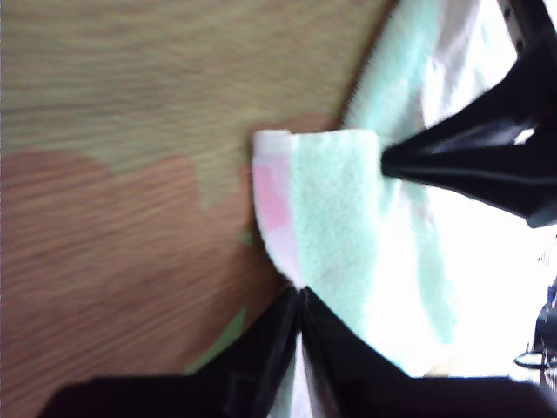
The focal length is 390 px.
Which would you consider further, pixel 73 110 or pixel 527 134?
pixel 527 134

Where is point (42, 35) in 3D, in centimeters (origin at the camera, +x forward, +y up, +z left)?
(8.4, 3.8, 5.2)

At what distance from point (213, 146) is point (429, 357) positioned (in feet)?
0.667

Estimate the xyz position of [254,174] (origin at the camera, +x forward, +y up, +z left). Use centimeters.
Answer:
(13.4, 1.3, 1.0)

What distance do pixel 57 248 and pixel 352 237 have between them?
4.44 inches

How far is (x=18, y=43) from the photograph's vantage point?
81mm

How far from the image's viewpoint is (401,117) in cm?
19.4

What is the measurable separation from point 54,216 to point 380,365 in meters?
0.079

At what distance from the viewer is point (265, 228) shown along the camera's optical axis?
14.0 cm

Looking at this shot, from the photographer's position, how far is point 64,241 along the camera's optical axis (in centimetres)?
9.3

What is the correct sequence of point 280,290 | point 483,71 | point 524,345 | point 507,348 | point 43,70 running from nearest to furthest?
point 43,70
point 280,290
point 483,71
point 507,348
point 524,345

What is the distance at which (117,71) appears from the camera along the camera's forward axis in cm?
9.7

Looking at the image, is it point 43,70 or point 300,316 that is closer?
point 43,70

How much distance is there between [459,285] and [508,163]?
0.388 ft

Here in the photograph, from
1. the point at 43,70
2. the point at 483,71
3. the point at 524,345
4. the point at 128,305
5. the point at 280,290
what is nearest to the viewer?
the point at 43,70

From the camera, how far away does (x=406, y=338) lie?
22.8 centimetres

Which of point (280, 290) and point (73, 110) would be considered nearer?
point (73, 110)

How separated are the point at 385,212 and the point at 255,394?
137mm

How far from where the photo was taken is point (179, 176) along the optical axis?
11.3cm

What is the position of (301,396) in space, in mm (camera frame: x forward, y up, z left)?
(161, -74, -7)

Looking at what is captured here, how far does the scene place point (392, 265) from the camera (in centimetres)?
20.8

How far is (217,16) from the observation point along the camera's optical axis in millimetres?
115
